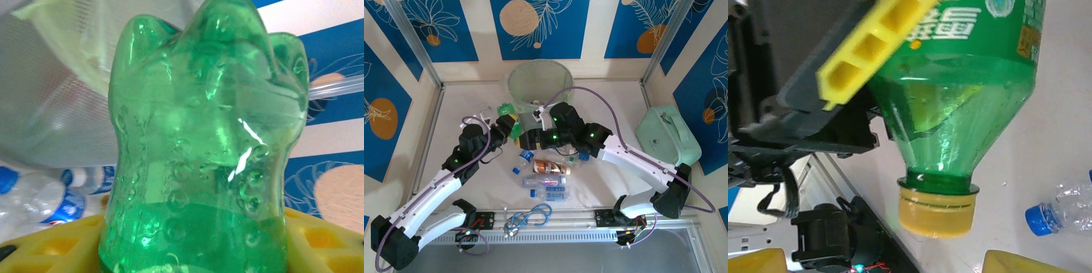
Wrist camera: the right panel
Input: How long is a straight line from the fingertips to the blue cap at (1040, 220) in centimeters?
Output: about 25.8 cm
